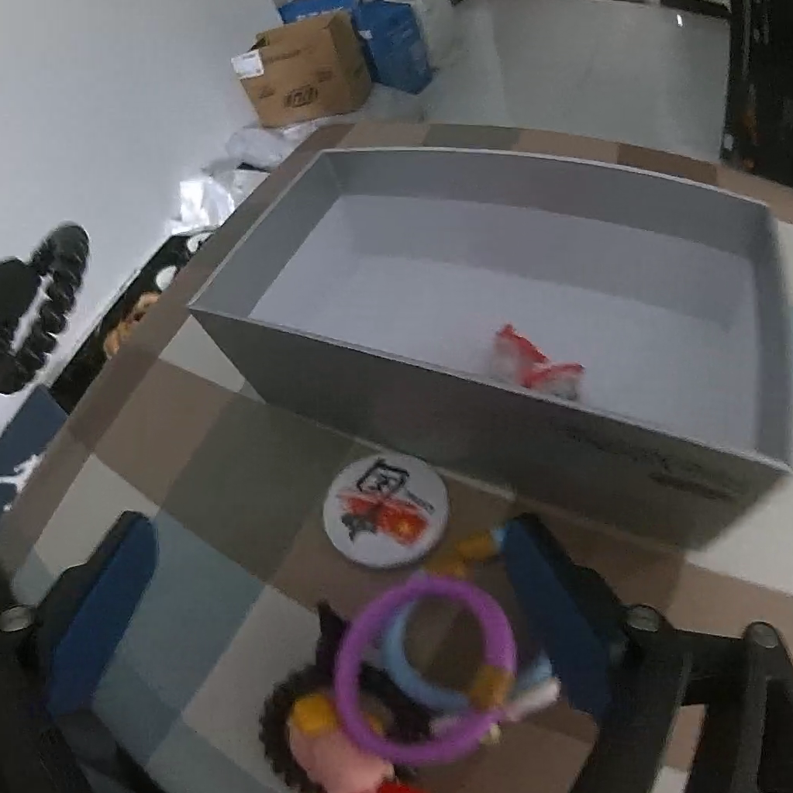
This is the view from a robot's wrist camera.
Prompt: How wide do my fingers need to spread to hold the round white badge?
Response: 4.2 cm

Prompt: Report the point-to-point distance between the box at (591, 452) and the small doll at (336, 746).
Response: 10.2 cm

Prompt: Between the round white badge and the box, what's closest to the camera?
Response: the box

